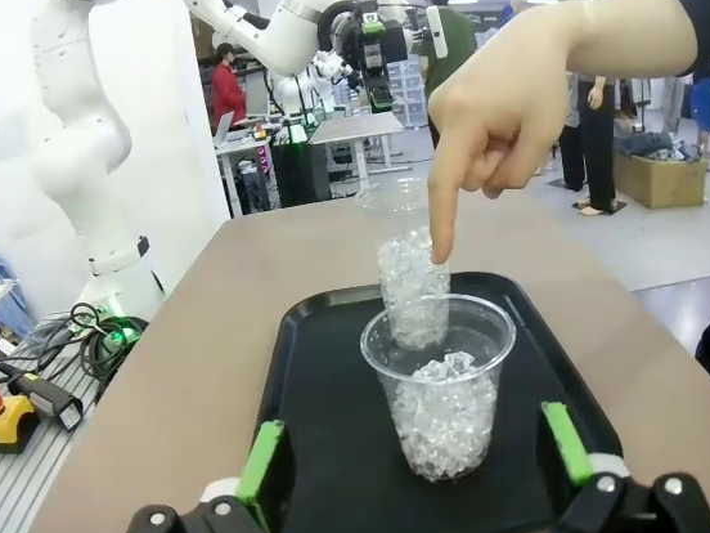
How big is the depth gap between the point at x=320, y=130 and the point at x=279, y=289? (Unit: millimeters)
2548 millimeters

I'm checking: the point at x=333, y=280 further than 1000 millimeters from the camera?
no

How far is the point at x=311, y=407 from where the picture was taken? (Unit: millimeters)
375 millimeters

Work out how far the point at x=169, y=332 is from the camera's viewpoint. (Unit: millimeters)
545 millimeters

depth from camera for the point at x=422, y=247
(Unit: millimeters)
386 millimeters

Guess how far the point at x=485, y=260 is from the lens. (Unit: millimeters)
569 millimeters

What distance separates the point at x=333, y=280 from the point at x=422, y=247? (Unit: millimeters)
228 millimeters

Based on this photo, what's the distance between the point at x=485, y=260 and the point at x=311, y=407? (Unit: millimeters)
304 millimeters

